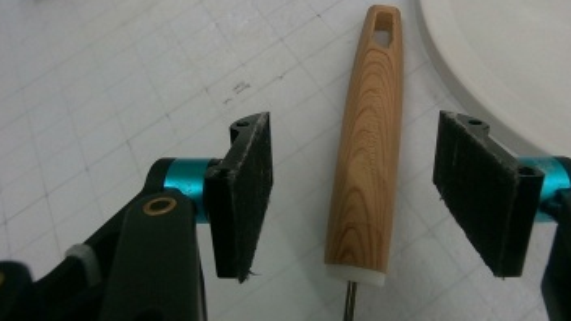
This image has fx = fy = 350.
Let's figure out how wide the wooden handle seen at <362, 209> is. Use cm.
About 2.1 centimetres across.
